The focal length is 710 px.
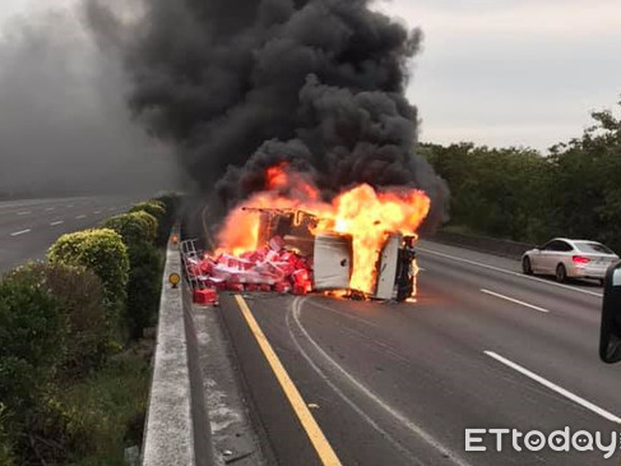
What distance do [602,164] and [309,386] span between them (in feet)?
71.6

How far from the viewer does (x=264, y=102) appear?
2373 centimetres

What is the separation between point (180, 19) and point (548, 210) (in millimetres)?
17073

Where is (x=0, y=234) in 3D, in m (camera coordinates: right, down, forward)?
(-11.16, 0.05, 25.70)

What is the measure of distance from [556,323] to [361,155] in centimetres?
649

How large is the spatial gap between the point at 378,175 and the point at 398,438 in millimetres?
10770

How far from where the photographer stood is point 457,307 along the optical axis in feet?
46.1

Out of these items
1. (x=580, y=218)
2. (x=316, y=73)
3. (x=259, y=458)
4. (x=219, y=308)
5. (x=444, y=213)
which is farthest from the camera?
(x=580, y=218)

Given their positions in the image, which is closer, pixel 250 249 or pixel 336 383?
pixel 336 383

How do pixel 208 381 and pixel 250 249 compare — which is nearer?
pixel 208 381

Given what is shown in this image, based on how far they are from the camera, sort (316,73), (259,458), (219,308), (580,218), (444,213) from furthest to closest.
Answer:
(580,218) > (316,73) > (444,213) > (219,308) > (259,458)

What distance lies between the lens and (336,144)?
18746 mm

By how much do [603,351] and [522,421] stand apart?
4.61 m

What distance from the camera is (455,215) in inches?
1634

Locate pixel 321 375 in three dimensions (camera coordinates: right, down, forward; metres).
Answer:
(0.13, 1.63, 8.10)

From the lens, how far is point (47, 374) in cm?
531

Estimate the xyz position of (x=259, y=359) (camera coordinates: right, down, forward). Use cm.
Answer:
(-64, 157, 888)

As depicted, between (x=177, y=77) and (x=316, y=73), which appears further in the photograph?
(x=177, y=77)

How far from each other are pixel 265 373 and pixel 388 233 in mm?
6651

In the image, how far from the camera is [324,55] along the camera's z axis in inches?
888

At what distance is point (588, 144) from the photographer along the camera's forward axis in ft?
92.6

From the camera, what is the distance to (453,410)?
6.92 metres

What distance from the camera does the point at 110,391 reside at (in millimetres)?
7275
